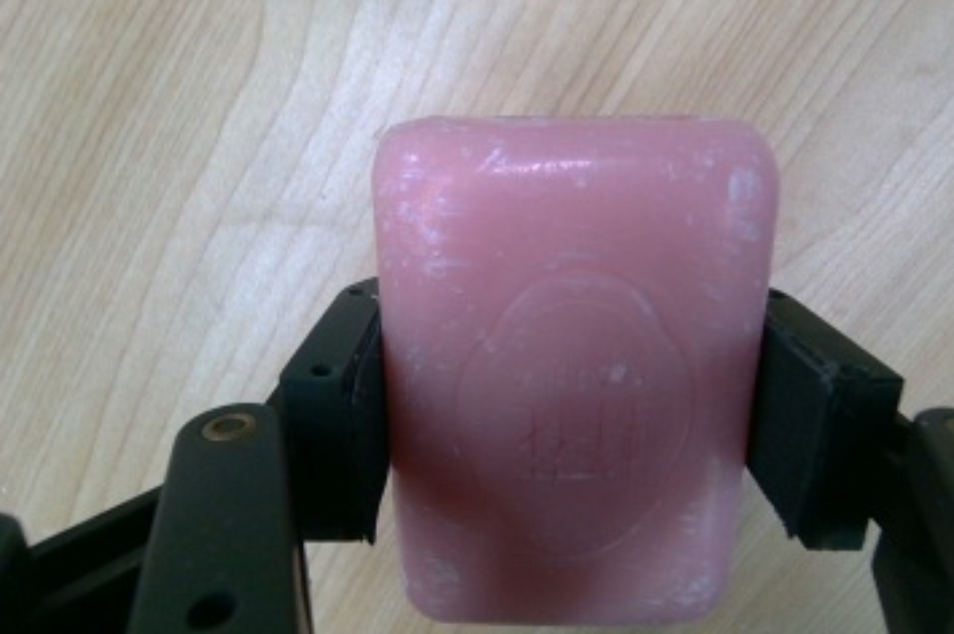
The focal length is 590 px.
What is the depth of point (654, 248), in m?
0.067
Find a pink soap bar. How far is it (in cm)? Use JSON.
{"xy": [576, 229], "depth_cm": 6.6}
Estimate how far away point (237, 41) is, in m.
0.131
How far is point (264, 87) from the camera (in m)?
0.134
